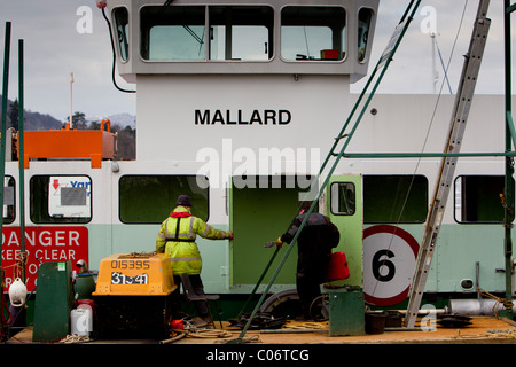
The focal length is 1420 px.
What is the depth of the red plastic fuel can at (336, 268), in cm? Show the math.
Endpoints: (337, 251), (337, 281)
Actual size ≈ 34.2 cm
Size in the image = 281 − 251 = 30 px
Distance from the camera = focal length × actual size ÷ size in the image = 1420 × 34.2 ÷ 30 = 1618.8 cm
